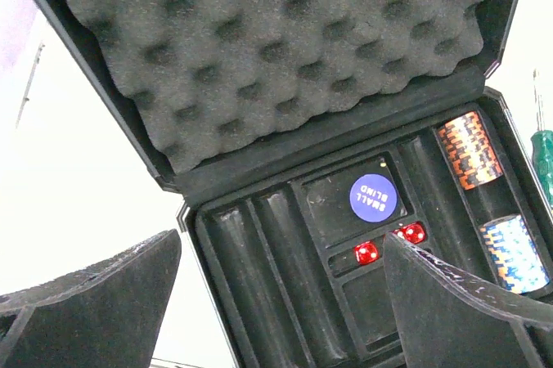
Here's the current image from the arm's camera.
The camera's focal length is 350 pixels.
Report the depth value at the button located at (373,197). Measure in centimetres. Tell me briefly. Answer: From the lens, the button located at (373,197) is about 35.2cm away.
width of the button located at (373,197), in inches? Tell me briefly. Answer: Side to side, the width of the button located at (373,197) is about 1.9in.
